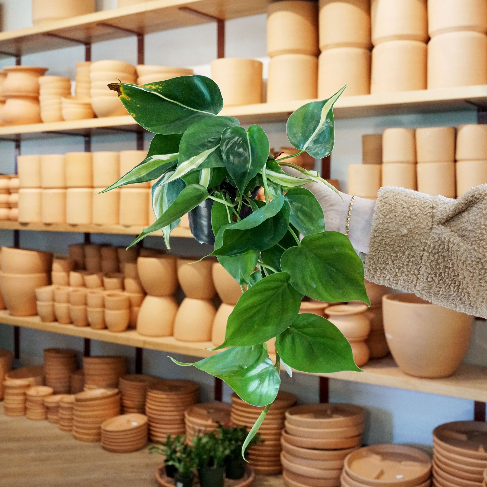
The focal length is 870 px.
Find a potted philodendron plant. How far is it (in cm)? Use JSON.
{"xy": [250, 227], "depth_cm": 102.5}
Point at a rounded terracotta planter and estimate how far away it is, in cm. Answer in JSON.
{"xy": [425, 336], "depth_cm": 248.5}
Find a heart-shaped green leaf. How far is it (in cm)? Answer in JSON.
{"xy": [326, 269], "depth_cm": 105.5}
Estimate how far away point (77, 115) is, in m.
3.25
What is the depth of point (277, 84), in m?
2.73
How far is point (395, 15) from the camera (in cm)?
247.9
